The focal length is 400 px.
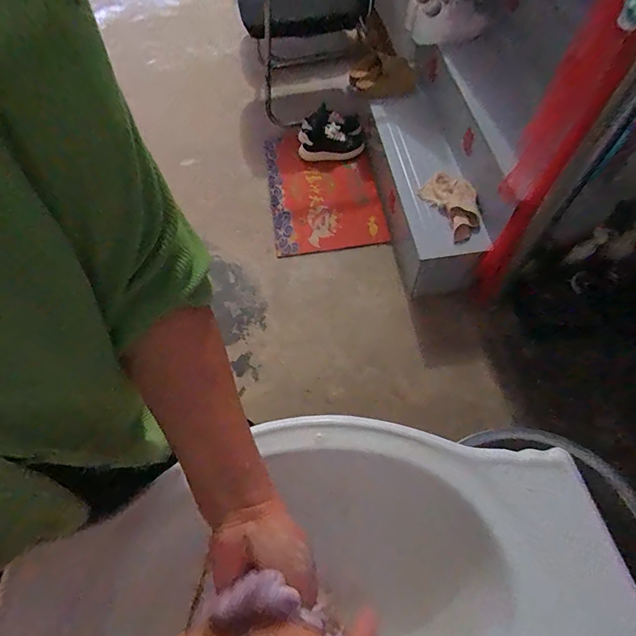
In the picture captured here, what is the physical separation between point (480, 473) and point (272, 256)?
117.5 cm

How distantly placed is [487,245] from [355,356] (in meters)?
0.52

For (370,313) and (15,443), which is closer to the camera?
(15,443)

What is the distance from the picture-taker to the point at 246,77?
1.85 m

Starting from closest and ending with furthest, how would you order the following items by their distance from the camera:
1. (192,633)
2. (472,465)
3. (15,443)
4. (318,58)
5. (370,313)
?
(15,443) → (192,633) → (472,465) → (370,313) → (318,58)

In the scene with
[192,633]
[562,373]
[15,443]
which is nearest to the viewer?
[15,443]

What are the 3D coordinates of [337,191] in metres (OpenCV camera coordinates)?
(0.077, -0.499, 1.569)

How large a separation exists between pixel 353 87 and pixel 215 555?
1.69 metres

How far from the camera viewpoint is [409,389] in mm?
1229

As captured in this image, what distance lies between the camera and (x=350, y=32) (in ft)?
5.15

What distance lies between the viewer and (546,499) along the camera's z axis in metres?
0.39

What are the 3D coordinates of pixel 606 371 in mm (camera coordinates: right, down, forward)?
(742, 137, 1022)

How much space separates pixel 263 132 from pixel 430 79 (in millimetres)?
759

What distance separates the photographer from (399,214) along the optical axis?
1.37 meters

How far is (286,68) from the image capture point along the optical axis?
178.5 cm

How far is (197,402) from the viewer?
1.080ft

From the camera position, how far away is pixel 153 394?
0.33m

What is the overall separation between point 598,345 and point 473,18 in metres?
1.03

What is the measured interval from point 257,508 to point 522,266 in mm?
1087

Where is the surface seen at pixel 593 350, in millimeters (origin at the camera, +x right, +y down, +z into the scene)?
(727, 86, 1046)

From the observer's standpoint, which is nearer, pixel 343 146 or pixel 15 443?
pixel 15 443

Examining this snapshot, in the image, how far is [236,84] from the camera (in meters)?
1.88

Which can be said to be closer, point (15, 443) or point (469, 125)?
point (15, 443)
